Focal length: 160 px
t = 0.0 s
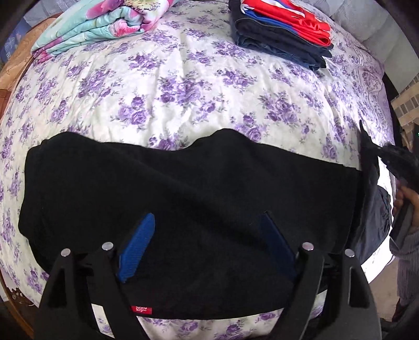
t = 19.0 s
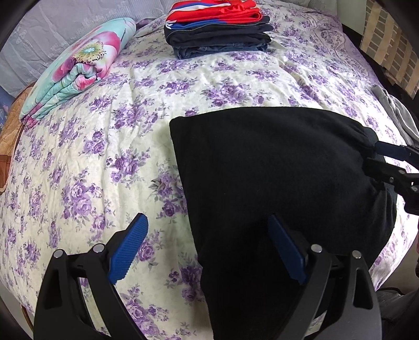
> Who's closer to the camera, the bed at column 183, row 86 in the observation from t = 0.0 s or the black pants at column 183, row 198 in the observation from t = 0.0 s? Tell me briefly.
The black pants are closest.
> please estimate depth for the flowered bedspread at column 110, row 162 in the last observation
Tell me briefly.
It's roughly 7.5 in from the lens.
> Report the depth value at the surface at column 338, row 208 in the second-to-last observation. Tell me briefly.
Estimated at 7.3 in.
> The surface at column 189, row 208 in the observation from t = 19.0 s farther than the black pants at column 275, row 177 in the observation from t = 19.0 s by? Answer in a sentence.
The surface at column 189, row 208 in the observation from t = 19.0 s is 0.9 in farther back.
